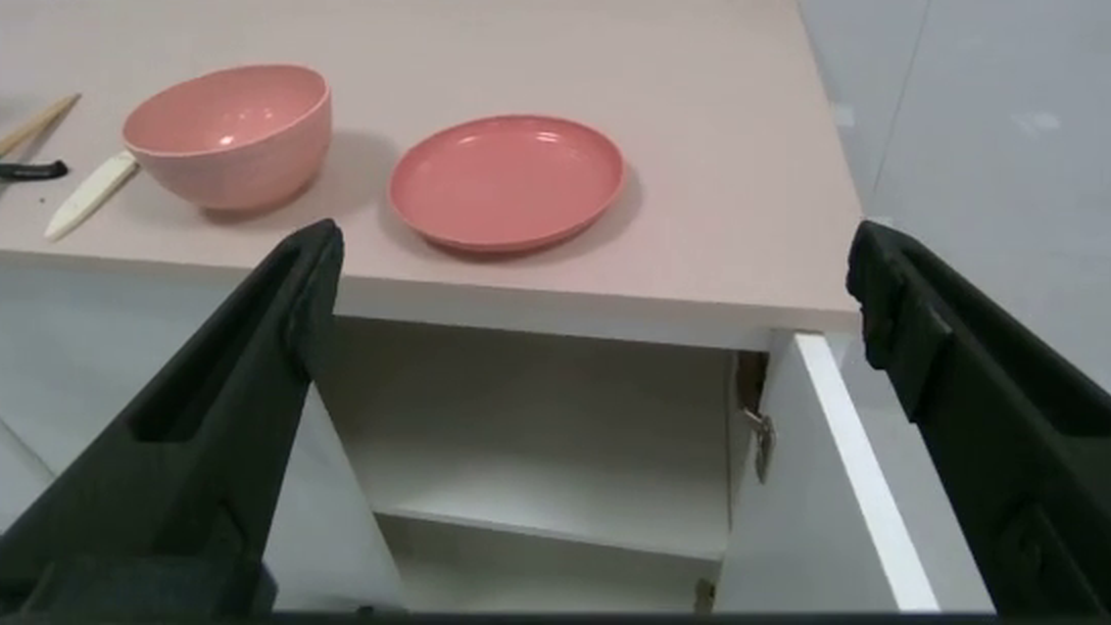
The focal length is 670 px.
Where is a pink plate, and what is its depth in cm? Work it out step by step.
Pixel: (509, 178)
Opposite edges: (390, 191), (624, 175)
Size in pixels = sqrt((624 - 390)^2 + (191 - 175)^2) = 235 px
True size: about 16.9 cm
Distance = focal length * true size / size in pixels = 670 * 16.9 / 235 = 48.2 cm
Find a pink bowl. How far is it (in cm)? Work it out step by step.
Pixel: (246, 168)
Opposite edges: (123, 137), (329, 137)
Size in pixels = 329 - 123 = 206 px
True size: about 14.5 cm
Distance = focal length * true size / size in pixels = 670 * 14.5 / 206 = 47.2 cm
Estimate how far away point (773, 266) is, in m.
0.413
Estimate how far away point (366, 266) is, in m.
0.444
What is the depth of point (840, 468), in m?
0.334
